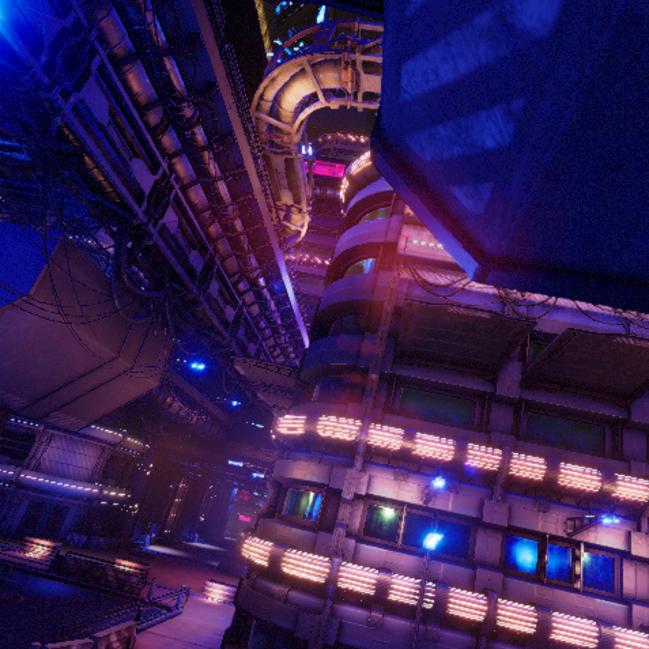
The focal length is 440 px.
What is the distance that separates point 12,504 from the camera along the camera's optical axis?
3368 centimetres

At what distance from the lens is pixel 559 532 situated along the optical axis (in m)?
13.7

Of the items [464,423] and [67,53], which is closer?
[67,53]

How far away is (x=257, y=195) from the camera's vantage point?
20.7 m

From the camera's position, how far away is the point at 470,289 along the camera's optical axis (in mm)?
17961

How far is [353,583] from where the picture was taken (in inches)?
514

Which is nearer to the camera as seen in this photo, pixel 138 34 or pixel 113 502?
pixel 138 34

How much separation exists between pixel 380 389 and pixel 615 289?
50.0 feet

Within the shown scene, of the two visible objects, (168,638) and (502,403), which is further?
(168,638)

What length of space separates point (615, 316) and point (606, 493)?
24.4ft

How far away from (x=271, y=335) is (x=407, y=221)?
53.8ft

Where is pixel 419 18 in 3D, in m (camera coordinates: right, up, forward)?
(0.41, 1.26, 1.91)

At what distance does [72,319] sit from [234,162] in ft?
29.8

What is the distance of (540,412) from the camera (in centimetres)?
1614

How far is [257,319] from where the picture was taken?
29830 mm

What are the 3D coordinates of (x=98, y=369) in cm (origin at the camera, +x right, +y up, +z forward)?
(-1052, -226, 2137)

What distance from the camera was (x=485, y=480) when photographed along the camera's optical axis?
48.8 feet

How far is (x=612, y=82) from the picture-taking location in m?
1.36

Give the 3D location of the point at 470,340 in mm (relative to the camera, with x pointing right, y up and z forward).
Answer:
(5144, -629, 14887)

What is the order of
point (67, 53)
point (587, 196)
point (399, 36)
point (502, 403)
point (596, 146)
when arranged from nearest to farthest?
point (596, 146), point (587, 196), point (399, 36), point (67, 53), point (502, 403)

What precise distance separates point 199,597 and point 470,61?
30.8 m

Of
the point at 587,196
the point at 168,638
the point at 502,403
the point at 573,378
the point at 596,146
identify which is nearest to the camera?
the point at 596,146

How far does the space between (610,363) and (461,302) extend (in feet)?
20.0
